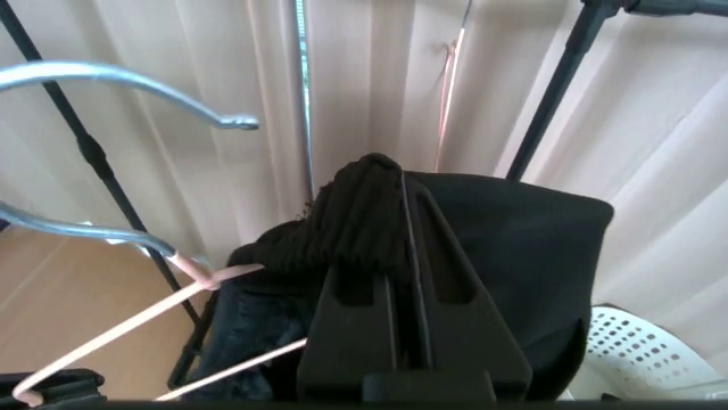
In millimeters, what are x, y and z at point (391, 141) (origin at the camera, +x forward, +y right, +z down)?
(733, 65, -134)

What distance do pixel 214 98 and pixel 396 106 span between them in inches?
15.49

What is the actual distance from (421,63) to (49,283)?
1.628m

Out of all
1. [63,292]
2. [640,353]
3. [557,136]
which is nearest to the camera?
[557,136]

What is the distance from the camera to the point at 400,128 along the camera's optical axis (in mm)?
689

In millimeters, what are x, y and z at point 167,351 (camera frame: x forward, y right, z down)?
(1255, -665, 494)

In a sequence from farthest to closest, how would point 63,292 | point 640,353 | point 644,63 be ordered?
point 63,292
point 640,353
point 644,63

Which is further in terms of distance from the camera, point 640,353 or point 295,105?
point 640,353

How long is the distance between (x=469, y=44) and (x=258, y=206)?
71.7 cm

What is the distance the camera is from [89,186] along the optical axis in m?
1.181

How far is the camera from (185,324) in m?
1.326

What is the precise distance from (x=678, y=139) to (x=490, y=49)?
339 mm

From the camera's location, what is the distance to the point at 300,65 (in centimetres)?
65.8

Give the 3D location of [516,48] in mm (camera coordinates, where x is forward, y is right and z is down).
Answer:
(531, 233, -237)

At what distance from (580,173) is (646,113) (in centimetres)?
15.4

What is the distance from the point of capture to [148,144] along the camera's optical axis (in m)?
0.954

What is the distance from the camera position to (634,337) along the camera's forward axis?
1.051 meters

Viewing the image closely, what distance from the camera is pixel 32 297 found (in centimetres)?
135.6

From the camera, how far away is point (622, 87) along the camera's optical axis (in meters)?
0.552

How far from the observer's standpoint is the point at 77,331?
4.209ft

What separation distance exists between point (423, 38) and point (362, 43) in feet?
0.351

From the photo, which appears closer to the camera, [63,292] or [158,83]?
[158,83]

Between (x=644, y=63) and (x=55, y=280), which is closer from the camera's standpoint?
(x=644, y=63)
